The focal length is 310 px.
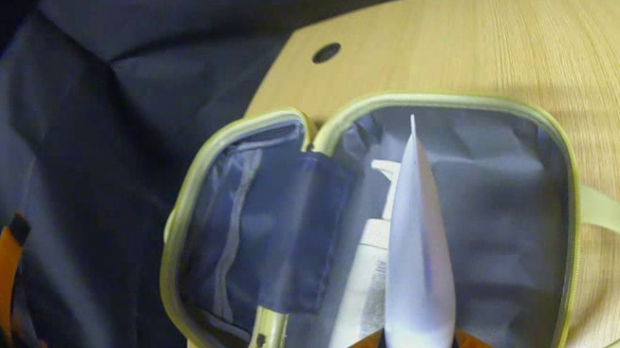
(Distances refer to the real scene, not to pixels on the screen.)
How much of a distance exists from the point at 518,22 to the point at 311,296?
1.447ft

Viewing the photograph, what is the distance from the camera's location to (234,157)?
1.313ft

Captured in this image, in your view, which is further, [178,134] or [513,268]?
[178,134]

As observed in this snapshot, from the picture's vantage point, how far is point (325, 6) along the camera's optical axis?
1.566ft

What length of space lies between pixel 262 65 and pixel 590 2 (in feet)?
2.228

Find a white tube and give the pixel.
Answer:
(418, 260)

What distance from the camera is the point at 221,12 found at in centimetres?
50.5

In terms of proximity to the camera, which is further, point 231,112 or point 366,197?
point 231,112

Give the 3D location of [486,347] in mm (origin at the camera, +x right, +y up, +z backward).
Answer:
(70, -86, -95)

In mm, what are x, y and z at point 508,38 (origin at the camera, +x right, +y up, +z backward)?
(226, 205, -286)

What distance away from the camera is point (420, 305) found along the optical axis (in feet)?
0.305

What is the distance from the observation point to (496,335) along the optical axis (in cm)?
15.9

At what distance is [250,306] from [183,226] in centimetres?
14.8

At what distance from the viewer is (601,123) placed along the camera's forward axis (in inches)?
7.39

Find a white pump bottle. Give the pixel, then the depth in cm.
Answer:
(364, 280), 21.5 cm

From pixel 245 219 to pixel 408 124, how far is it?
21.3 cm

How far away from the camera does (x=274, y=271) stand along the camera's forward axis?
24.1cm

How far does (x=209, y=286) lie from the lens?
1.122 feet

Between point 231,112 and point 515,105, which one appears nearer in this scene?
point 515,105

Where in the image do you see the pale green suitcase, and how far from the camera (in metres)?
(566,166), 0.143 metres
